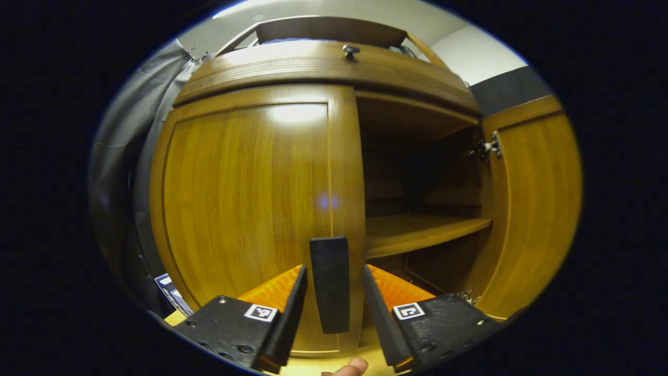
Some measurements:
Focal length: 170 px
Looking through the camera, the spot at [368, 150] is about 50.5 cm away.
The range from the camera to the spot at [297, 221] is 14.4 cm.
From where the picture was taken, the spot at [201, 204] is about 13.2 cm away.
